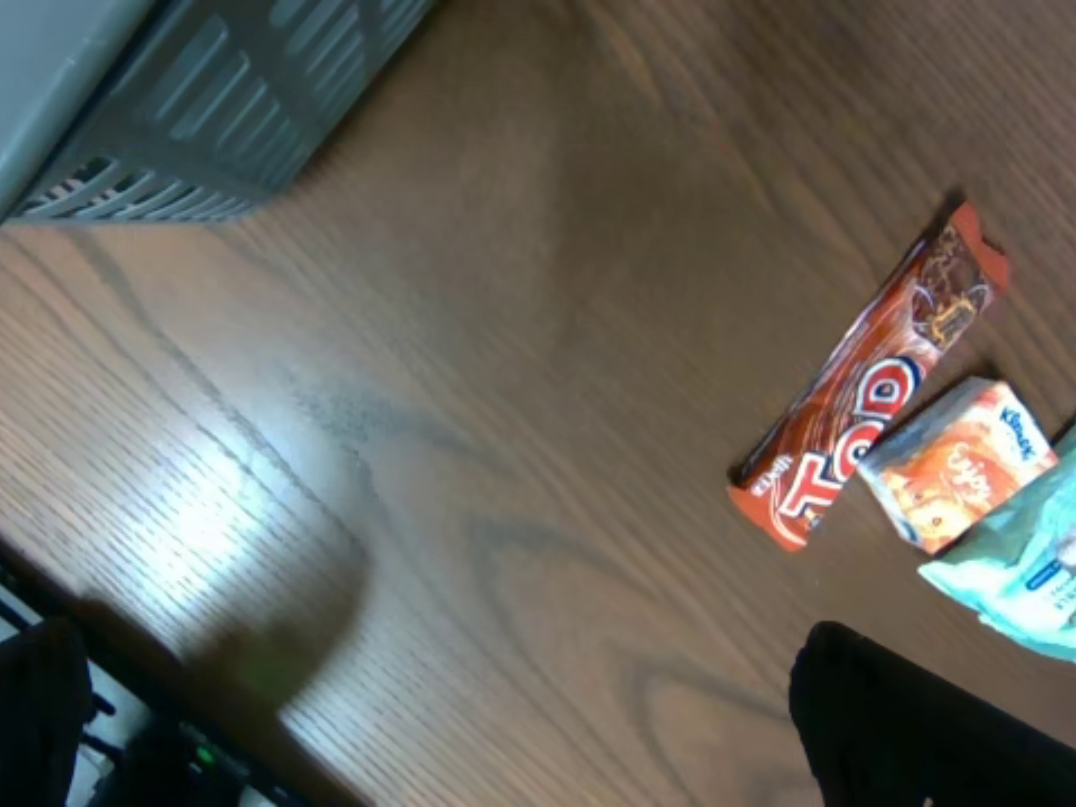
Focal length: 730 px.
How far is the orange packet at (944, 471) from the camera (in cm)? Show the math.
True size ≈ 7.7 cm
Endpoints: (888, 513), (1026, 411)
Size in the image = sqrt((1026 - 888)^2 + (513 - 411)^2) = 172 px
Depth = focal length * true size / size in the image = 730 * 7.7 / 172 = 32.7 cm
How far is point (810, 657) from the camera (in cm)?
9.2
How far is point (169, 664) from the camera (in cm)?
38.2
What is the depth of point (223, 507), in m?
0.372
